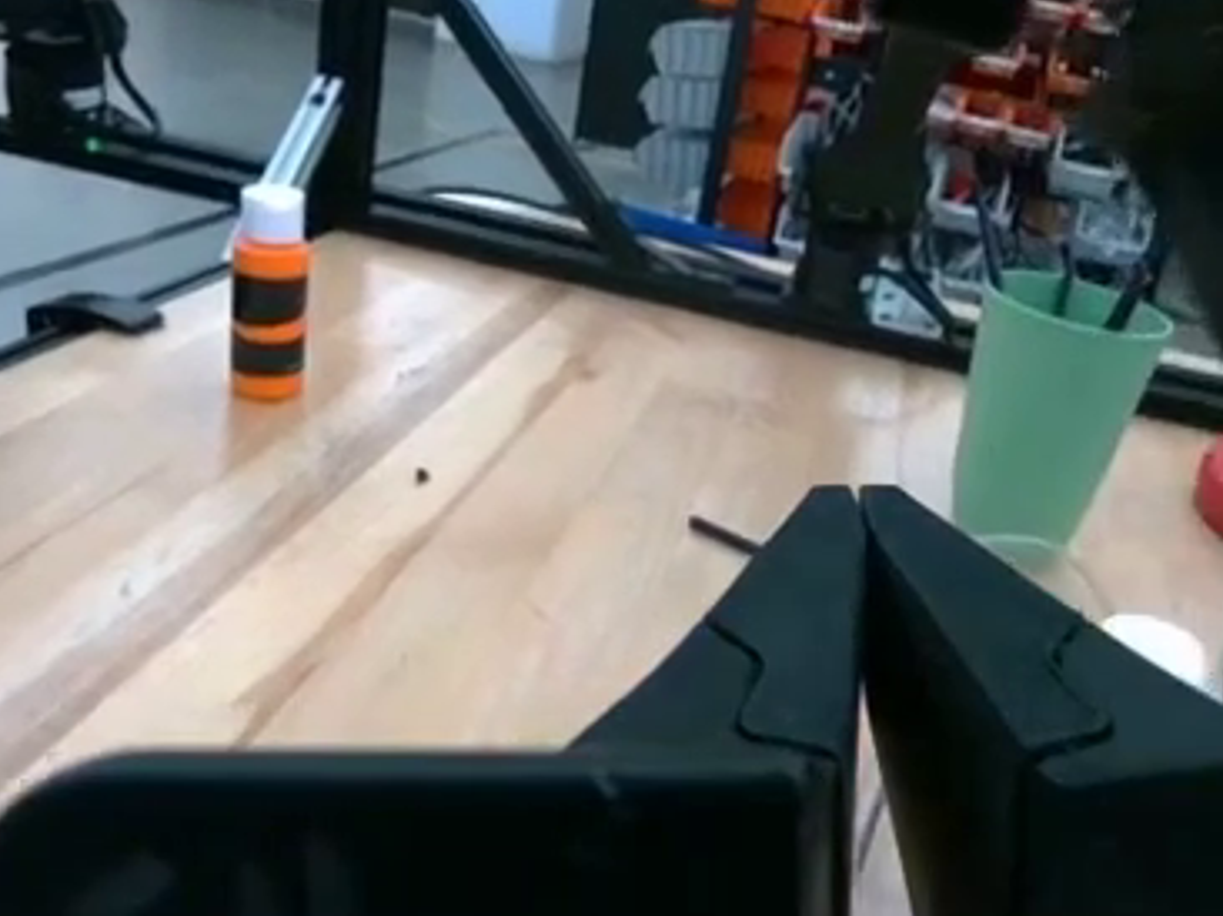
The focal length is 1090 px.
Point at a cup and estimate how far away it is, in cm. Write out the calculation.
Location: (1057, 382)
Edge pixels: (968, 381), (1116, 443)
Apparent span = sqrt((1116 - 968)**2 + (443 - 381)**2) = 160 px
Real span ~ 7.2 cm
Depth = focal length * real span / apparent span = 1090 * 7.2 / 160 = 49.0 cm
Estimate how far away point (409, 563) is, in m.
0.425
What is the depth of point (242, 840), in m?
0.036
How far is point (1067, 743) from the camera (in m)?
0.059
